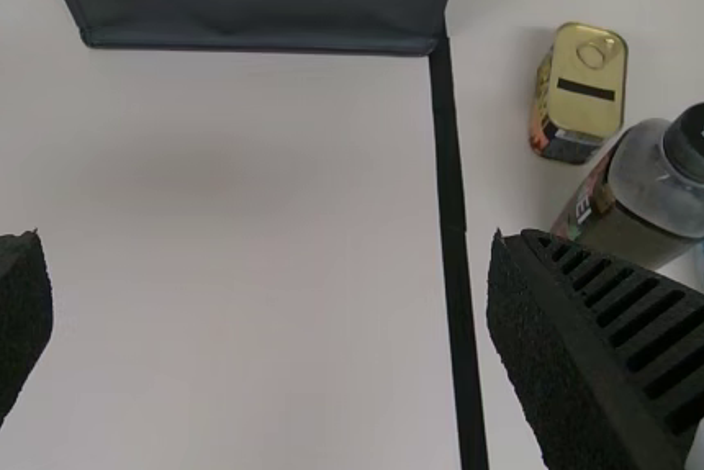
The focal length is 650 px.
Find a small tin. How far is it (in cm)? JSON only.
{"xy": [582, 77], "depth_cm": 47.4}
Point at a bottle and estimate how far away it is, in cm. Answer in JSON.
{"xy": [654, 197], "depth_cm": 34.2}
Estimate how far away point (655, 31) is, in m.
0.552
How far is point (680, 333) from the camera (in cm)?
8.2
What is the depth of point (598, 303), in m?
0.090
